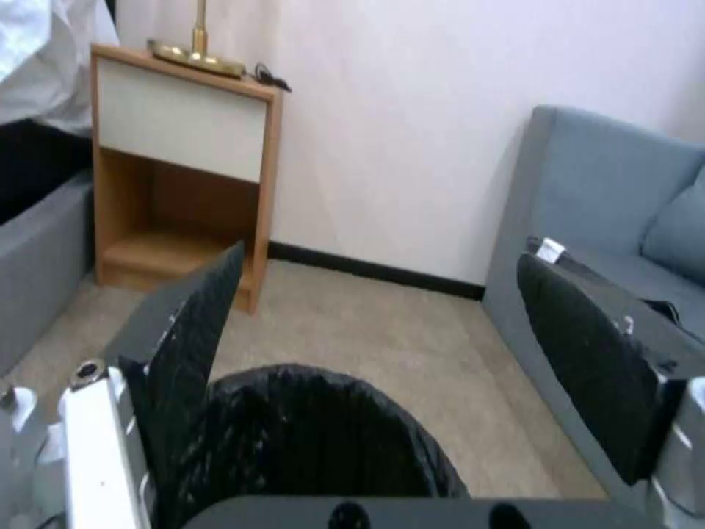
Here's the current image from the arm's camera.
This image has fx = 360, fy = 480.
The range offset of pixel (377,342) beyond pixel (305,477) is 62 cm.
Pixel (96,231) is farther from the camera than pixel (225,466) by 51 cm.
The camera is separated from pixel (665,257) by 109 cm.
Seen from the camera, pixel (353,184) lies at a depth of 124 cm.
